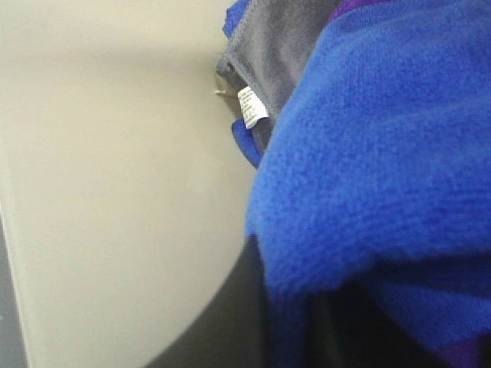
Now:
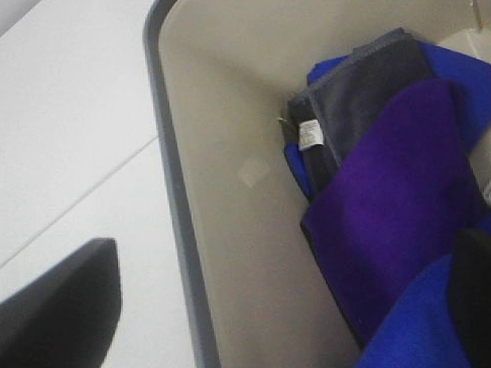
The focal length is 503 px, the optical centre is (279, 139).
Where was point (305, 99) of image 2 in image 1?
[227, 63]
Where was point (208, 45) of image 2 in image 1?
[62, 44]
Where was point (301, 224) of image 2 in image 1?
hidden
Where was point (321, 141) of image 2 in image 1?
[264, 113]
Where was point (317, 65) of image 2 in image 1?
[228, 11]
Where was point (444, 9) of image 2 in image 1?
out of view
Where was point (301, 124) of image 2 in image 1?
[239, 94]
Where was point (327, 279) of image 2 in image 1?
hidden
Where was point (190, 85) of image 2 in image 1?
[38, 116]
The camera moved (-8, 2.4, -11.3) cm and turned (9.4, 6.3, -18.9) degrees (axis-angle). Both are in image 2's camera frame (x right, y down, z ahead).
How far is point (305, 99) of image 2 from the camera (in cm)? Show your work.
In image 1: (227, 63)
Lens distortion: small
Without the rotation = (227, 63) rotated by (-9.4, -6.3, 18.9) degrees = (186, 122)
Shift in x = 186 − 305 = -119 px
Pixels from centre = 186 − 279 = -93 px
Depth = (focal length × move right − pixels from centre × move ahead) ÷ shift = (503 × (-8) − (-93) × (-11.3)) ÷ (-119) = (-4024 − 1050.9) ÷ (-119) = -5074.9 ÷ (-119) = 42.6 cm
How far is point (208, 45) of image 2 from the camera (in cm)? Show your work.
In image 1: (62, 44)
Lens distortion: small
Without the rotation = (62, 44) rotated by (-9.4, -6.3, 18.9) degrees = (32, 48)
Shift in x = 32 − 208 = -176 px
Pixels from centre = 32 − 279 = -247 px
Depth = (focal length × move right − pixels from centre × move ahead) ÷ shift = (503 × (-8) − (-247) × (-11.3)) ÷ (-176) = (-4024 − 2791.1) ÷ (-176) = -6815.1 ÷ (-176) = 38.7 cm
